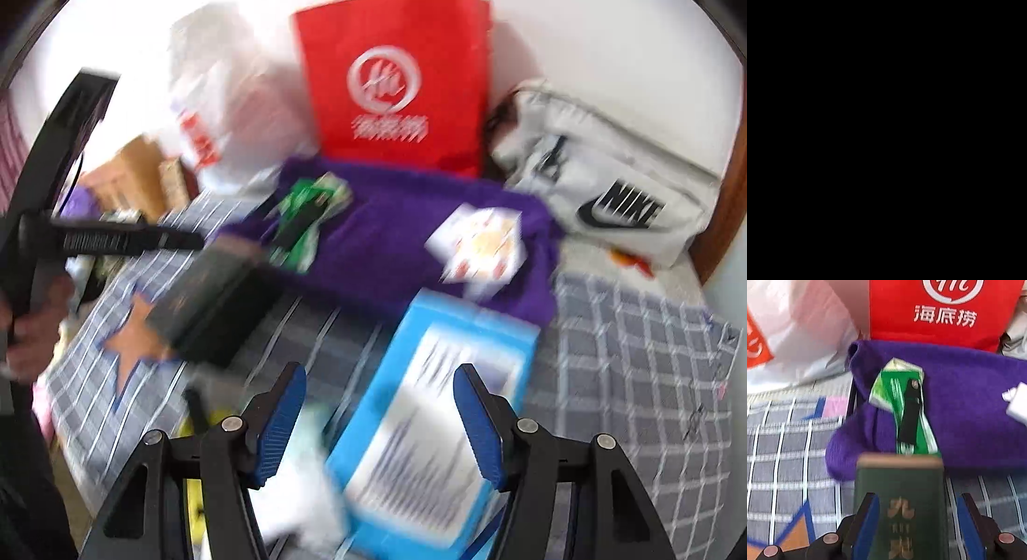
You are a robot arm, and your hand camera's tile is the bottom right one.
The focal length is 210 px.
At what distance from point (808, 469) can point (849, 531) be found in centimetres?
17.5

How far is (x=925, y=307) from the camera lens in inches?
10.80

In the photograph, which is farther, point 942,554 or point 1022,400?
point 1022,400

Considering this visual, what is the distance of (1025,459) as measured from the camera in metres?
0.20

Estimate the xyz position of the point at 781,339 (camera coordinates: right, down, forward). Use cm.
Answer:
(-12.6, -9.7, 21.3)

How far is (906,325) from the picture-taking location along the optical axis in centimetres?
30.4

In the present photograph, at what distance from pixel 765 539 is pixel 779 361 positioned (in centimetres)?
21.6

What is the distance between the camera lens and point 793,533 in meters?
0.19

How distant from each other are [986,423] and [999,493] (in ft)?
0.33

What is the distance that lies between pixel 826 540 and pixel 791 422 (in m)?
0.23

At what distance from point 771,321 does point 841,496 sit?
8.25 inches

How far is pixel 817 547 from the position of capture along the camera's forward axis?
0.220 ft

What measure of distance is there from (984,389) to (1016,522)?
0.21 meters

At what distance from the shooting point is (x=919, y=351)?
1.067 ft

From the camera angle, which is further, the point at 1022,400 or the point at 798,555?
the point at 1022,400

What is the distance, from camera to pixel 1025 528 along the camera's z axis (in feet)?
0.62

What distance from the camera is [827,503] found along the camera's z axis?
212mm

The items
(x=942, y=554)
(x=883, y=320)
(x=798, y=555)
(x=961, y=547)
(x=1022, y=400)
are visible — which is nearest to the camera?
(x=798, y=555)

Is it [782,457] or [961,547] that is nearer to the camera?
[961,547]

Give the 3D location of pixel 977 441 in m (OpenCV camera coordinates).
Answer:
(0.119, 0.026, 0.256)

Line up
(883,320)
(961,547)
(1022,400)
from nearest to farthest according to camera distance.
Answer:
(961,547), (1022,400), (883,320)

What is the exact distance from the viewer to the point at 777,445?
0.25 metres

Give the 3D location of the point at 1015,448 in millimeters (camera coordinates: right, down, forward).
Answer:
(177, 37, 249)
